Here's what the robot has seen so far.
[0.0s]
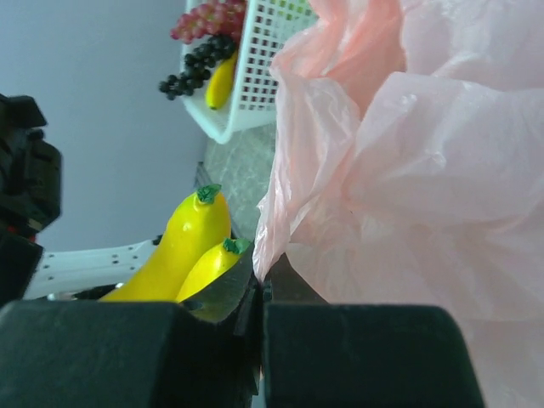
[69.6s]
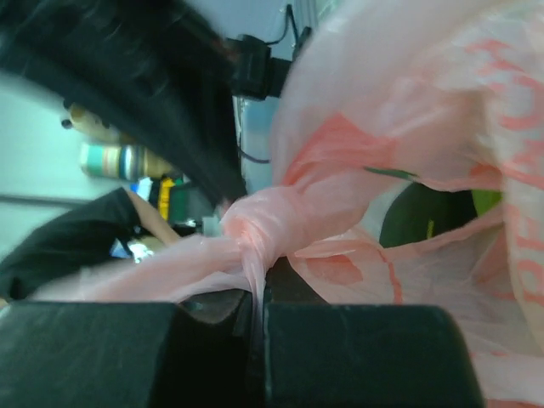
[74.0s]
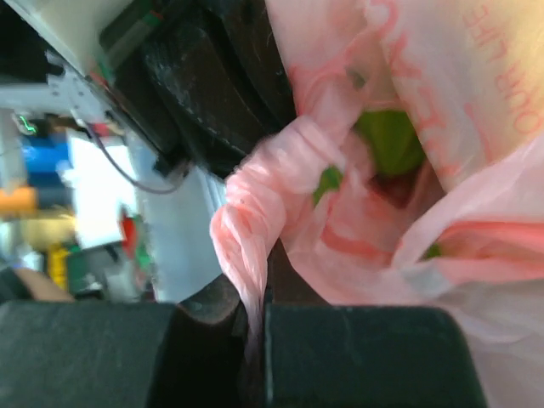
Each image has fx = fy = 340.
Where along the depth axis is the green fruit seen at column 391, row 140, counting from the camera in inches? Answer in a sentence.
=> Its depth is about 6.1 inches.
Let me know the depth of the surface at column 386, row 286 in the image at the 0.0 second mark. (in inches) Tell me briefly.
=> Maybe 8.3 inches.
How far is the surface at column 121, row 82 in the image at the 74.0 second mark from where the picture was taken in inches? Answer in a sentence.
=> The depth is 4.0 inches.
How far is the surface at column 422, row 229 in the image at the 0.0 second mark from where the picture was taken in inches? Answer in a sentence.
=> It's roughly 8.7 inches from the lens.
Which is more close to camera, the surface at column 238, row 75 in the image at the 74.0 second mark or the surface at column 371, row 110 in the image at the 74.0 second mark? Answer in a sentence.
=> The surface at column 238, row 75 in the image at the 74.0 second mark is in front.
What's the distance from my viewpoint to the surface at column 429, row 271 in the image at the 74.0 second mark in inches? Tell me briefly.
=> Roughly 5.1 inches from the viewpoint.
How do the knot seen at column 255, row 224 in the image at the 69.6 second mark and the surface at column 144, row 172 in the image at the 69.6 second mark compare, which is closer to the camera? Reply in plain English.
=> Going with the knot seen at column 255, row 224 in the image at the 69.6 second mark.
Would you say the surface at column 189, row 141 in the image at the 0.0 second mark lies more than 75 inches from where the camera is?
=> no
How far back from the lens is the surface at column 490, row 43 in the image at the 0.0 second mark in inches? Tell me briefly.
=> Maybe 8.1 inches.
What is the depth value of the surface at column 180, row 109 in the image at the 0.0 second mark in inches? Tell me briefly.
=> Approximately 29.3 inches.
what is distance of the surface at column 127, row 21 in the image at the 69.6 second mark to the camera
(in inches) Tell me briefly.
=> Roughly 4.8 inches from the viewpoint.
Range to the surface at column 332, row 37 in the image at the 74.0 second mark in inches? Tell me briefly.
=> 5.5 inches from the camera.
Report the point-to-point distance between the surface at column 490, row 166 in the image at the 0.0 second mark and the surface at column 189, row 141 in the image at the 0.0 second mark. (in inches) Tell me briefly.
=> Straight line: 27.5 inches.
